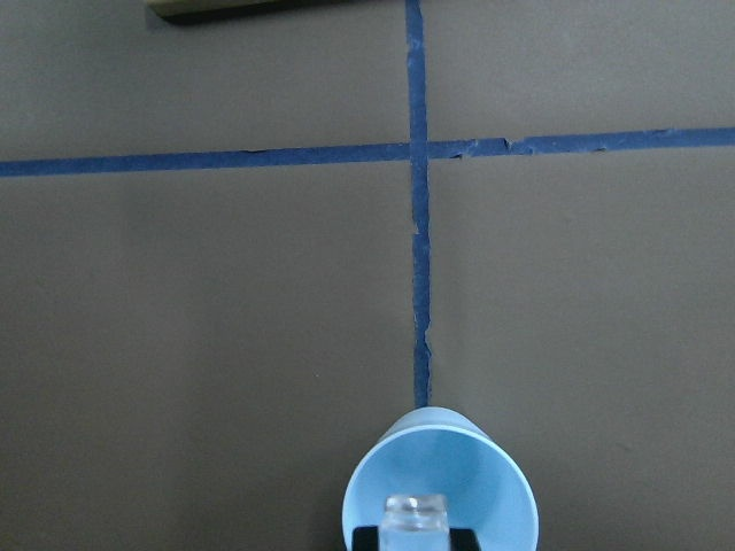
* **the spot at (288, 271) depth (from camera):** 305 millimetres
* **depth at the spot at (5, 78):** 329 millimetres
* **camera depth of the spot at (498, 365):** 290 millimetres
* **range to the spot at (248, 289):** 307 millimetres
* **distance the spot at (507, 132) to the spot at (498, 365):** 128 millimetres
* **the spot at (507, 132) range from camera:** 293 millimetres
